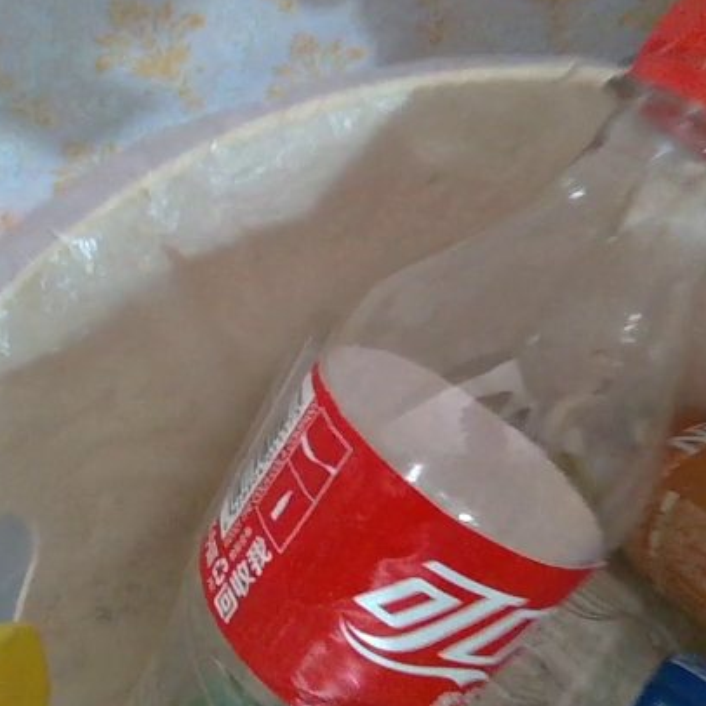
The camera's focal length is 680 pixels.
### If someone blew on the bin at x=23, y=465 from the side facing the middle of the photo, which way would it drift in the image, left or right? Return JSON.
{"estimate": "left"}

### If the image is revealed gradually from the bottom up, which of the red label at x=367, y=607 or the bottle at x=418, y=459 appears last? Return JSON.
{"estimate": "the bottle"}

